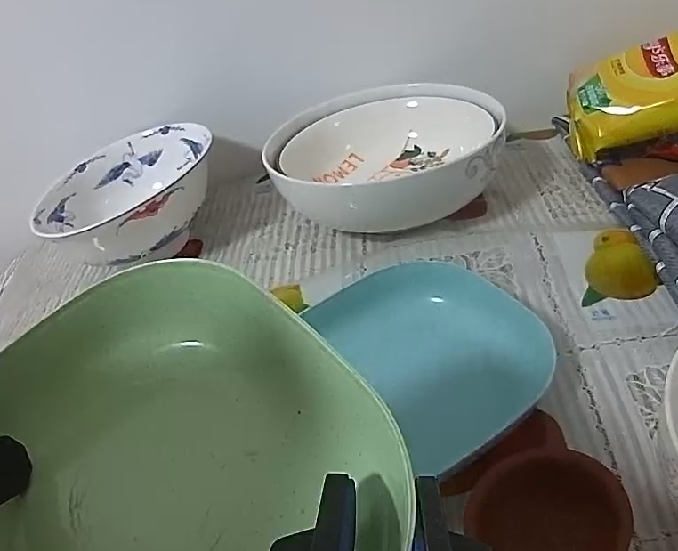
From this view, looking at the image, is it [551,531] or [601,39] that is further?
[601,39]

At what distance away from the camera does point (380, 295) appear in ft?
1.124

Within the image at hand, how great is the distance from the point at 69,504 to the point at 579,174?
0.449m

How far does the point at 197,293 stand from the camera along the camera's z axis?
0.553 ft

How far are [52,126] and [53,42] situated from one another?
0.316ft

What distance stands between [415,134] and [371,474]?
0.424m

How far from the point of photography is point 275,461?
0.458 feet

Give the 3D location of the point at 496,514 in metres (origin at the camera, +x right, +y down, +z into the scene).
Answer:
(0.067, 0.101, 0.211)

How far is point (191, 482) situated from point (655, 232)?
0.317 meters

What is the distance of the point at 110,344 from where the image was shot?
0.172m

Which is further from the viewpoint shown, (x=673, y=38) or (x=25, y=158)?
(x=25, y=158)

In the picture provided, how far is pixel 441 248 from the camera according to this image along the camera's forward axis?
0.383m

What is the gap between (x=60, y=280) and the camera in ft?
1.642

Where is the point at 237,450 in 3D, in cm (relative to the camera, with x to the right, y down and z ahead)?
(-2.9, 4.8, 14.5)

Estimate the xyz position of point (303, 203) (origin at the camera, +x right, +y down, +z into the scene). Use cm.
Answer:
(-2.6, -5.2, 39.6)

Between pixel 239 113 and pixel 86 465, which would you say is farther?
pixel 239 113

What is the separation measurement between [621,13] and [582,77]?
10.5 cm

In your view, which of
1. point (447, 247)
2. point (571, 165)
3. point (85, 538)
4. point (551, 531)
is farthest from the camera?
point (571, 165)

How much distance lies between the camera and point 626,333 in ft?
0.973

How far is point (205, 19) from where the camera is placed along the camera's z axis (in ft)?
1.554

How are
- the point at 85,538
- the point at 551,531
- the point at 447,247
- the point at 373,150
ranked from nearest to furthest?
the point at 85,538 → the point at 551,531 → the point at 447,247 → the point at 373,150

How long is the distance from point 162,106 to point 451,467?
17.96 inches

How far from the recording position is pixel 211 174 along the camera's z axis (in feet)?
1.864
